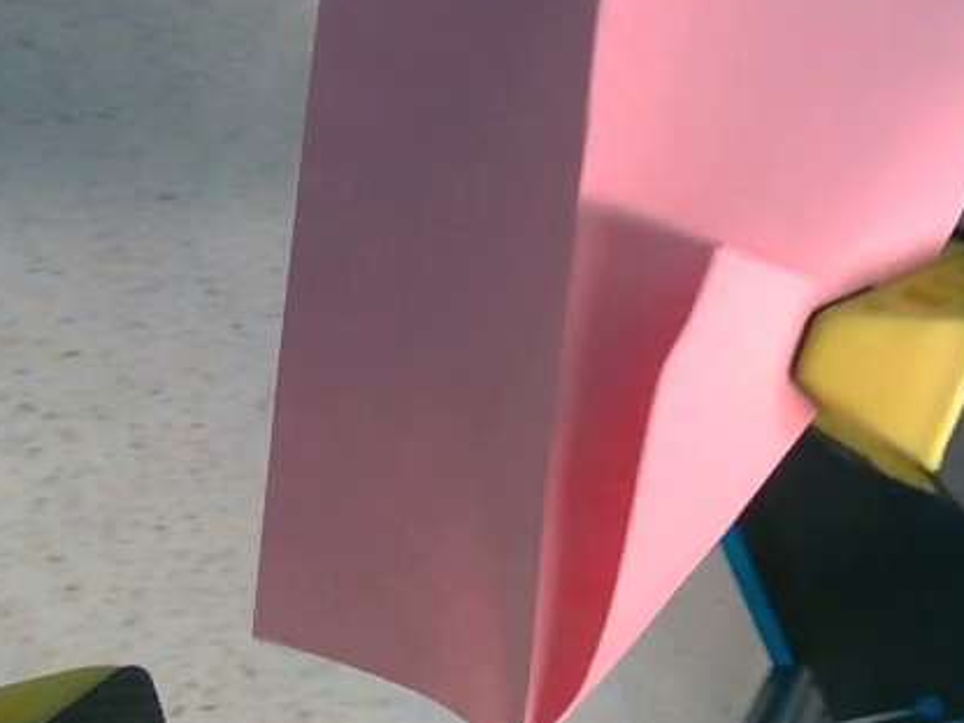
From the fingertips, how far forward (along the gripper axis) is the paper located at (651,82)? (Unit: cm) Round it.

Looks like 9 centimetres.

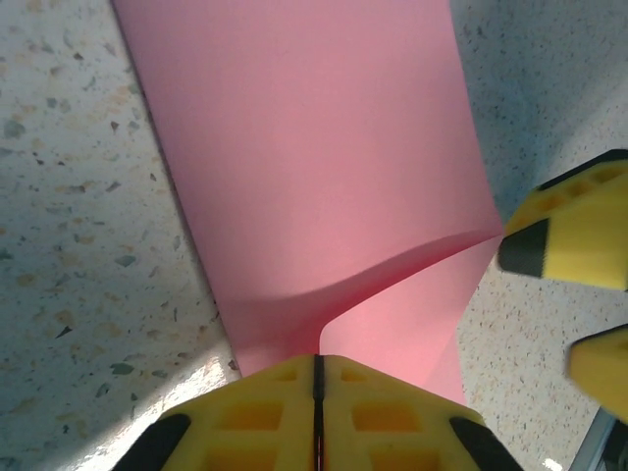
From the fingertips, how far forward (along the gripper axis) is the pink paper located at (315,123)? (Unit: cm) Round it.

Looks like 6 centimetres.

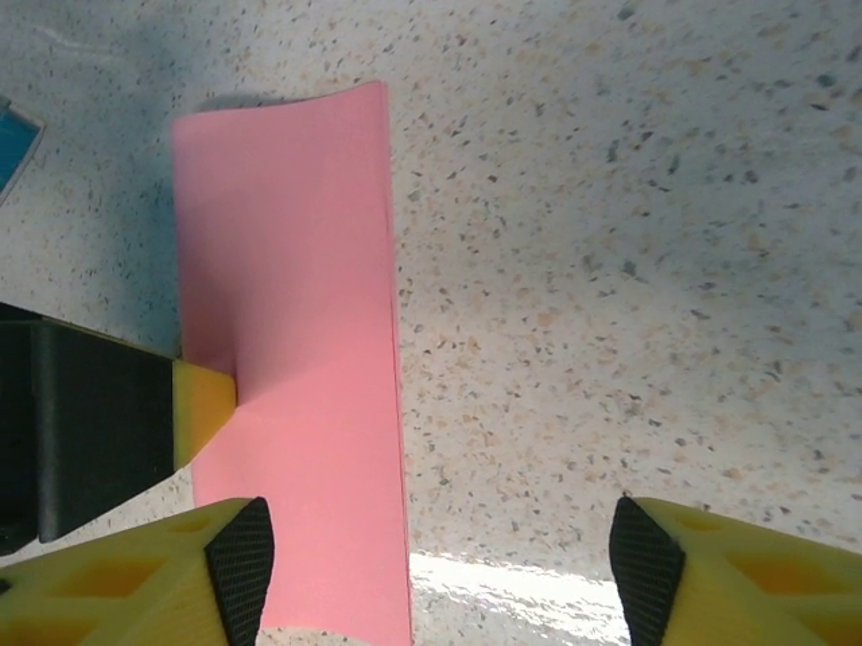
From the fingertips, how far forward (along the gripper axis) is the pink paper located at (283,195)? (Unit: cm) Round it.

Looks like 13 centimetres.

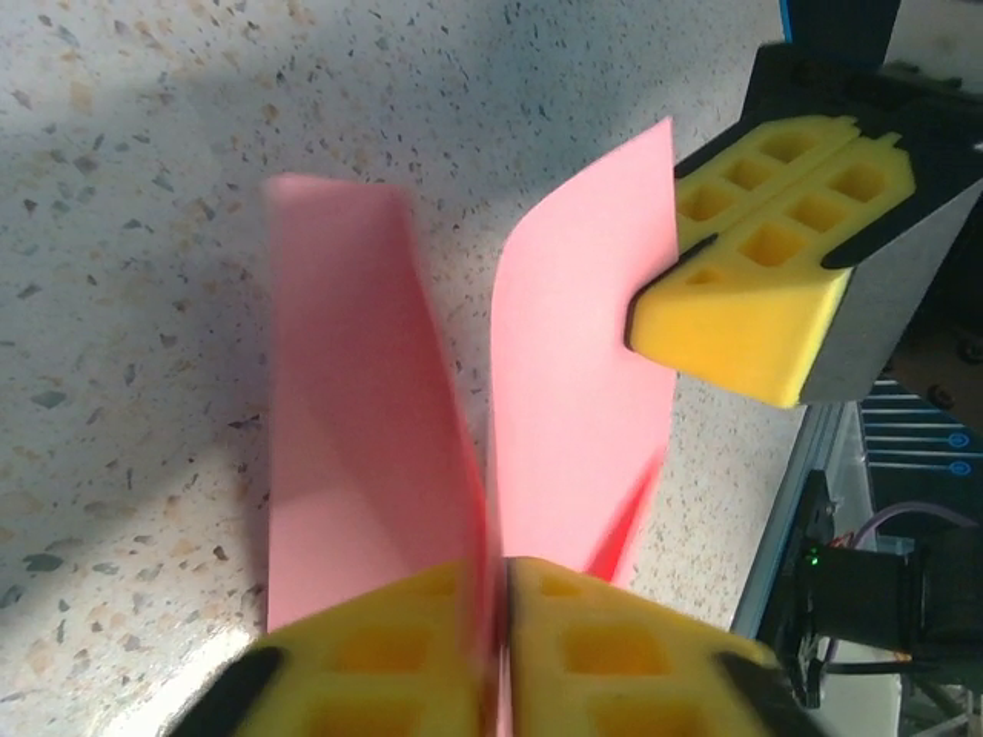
From the fingertips, how far forward (along the gripper axis) is the pink paper located at (581,407)? (Unit: cm) Round it.

Looks like 4 centimetres.

